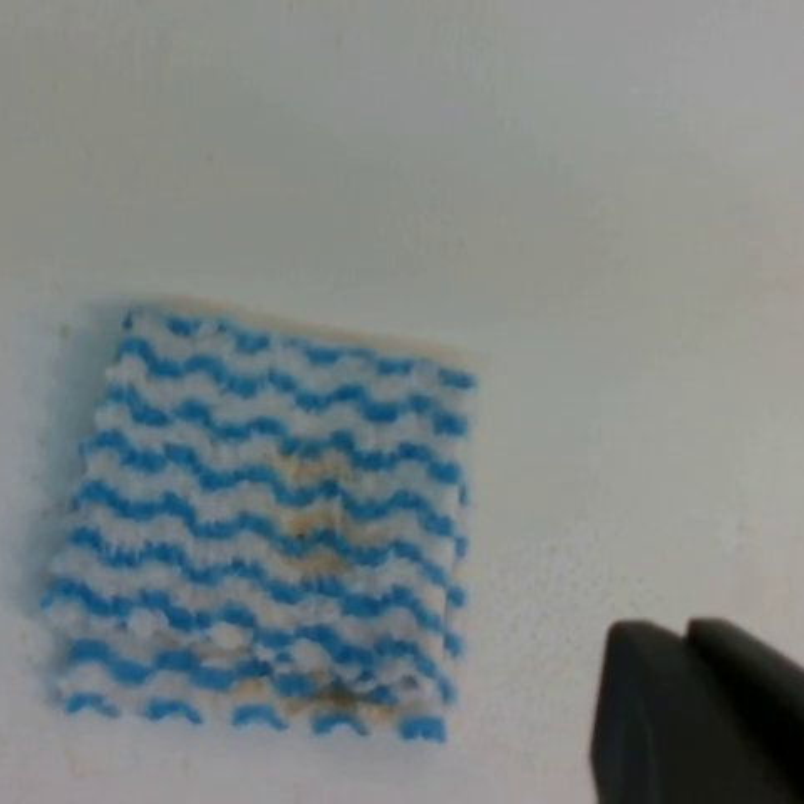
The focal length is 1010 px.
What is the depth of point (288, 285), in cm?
32.4
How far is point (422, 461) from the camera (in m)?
0.288
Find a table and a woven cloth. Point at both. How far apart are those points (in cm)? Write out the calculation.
Table: pixel (615, 201), depth ≈ 35.3 cm
Woven cloth: pixel (265, 528), depth ≈ 28.2 cm
Difference across the image ≈ 16.1 cm
Depth difference = 35.3 - 28.2 = 7.1 cm
Straight-line distance = √(difference across the image² + depth difference²) = √(16.1² + 7.1²) = 17.6 cm
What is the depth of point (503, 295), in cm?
33.3
